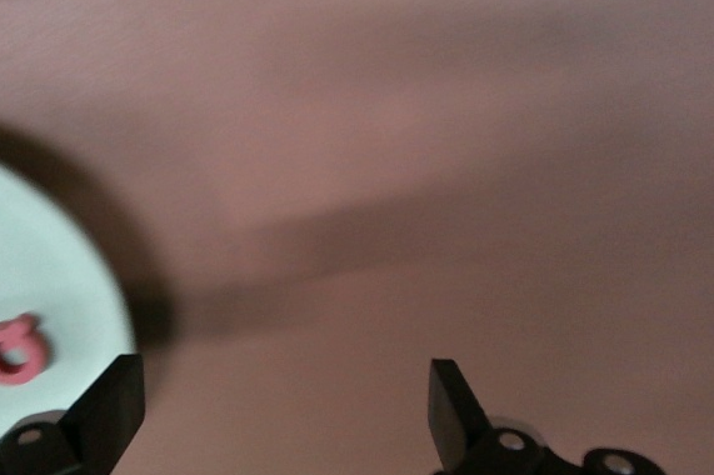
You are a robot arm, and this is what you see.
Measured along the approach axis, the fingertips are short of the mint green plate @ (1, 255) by 2.4 inches.
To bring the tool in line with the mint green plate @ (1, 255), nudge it left.
